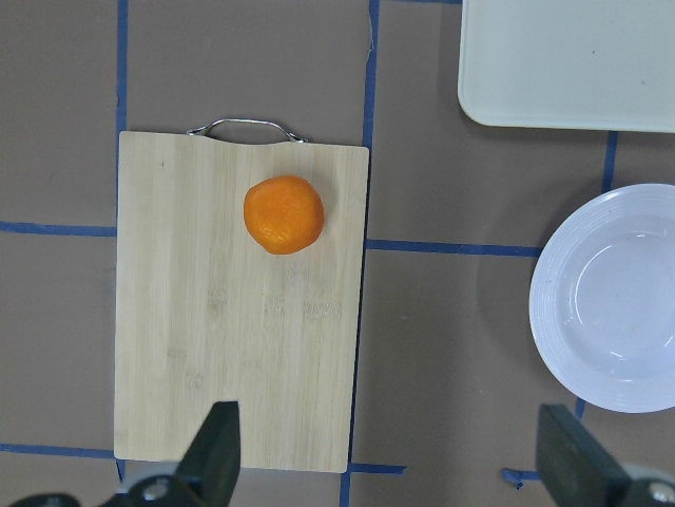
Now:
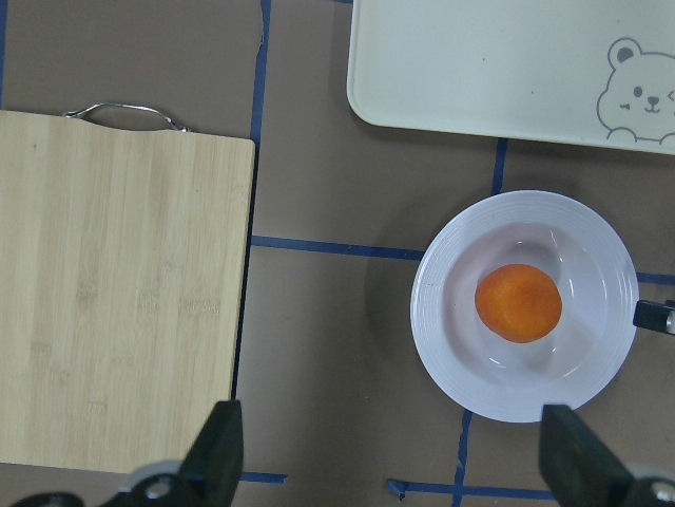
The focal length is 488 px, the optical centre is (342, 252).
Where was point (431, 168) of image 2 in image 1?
[542, 165]
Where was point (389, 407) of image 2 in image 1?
[504, 399]
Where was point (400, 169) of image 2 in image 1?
[511, 167]
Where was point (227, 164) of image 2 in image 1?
[344, 172]
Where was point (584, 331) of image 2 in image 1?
out of view
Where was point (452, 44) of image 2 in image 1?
[562, 40]
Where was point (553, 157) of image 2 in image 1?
[666, 147]
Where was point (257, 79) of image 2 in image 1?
[369, 88]
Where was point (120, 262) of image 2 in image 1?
[246, 271]
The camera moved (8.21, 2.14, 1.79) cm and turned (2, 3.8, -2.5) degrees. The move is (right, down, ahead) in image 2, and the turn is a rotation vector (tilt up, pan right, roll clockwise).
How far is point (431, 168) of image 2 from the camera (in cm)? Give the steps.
Same point in image 1: (542, 165)
Lens distortion: small
Corrected for the turn = (542, 165) rotated by (-2, -3.8, 2.5) degrees = (507, 192)
Parallax in x = 507 - 431 = 76 px
Pixels from centre = 507 - 342 = 165 px
Depth = (focal length × move right - pixels from centre × move ahead) / parallax = (488 × 8.21 - 165 × 1.79) / 76 = (4006.48 - 295.35) / 76 = 3711.13 / 76 = 48.8 cm
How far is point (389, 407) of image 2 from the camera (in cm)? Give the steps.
Same point in image 1: (504, 399)
Lens distortion: small
Corrected for the turn = (504, 399) rotated by (-2, -3.8, 2.5) degrees = (464, 421)
Parallax in x = 464 - 389 = 75 px
Pixels from centre = 464 - 342 = 122 px
Depth = (focal length × move right - pixels from centre × move ahead) / parallax = (488 × 8.21 - 122 × 1.79) / 75 = (4006.48 - 218.38) / 75 = 3788.1 / 75 = 50.5 cm
